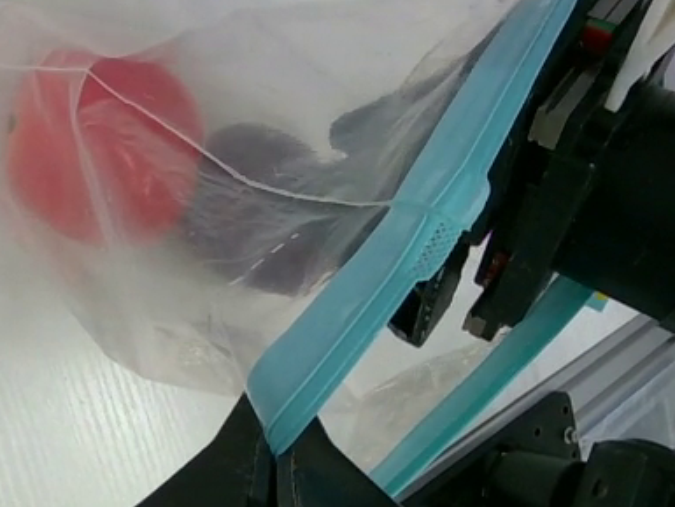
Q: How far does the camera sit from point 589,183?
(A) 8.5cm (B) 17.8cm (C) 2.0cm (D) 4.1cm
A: (B)
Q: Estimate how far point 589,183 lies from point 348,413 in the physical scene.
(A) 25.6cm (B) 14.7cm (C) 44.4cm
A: (A)
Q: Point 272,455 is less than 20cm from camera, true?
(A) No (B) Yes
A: (B)
